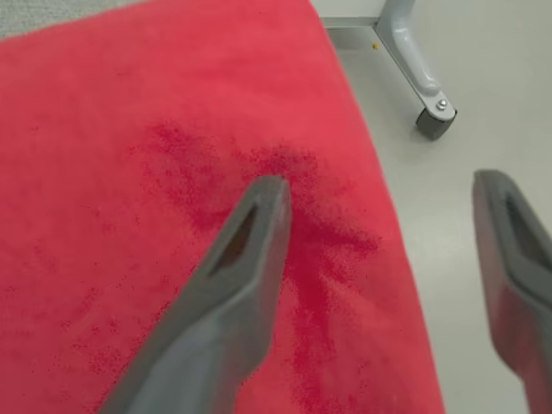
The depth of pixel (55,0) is 319 millimetres.
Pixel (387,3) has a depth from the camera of 944 millimetres.
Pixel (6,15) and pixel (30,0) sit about 19 millimetres from each other.
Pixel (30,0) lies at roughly 314 millimetres from the camera.
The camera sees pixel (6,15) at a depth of 300 millimetres.
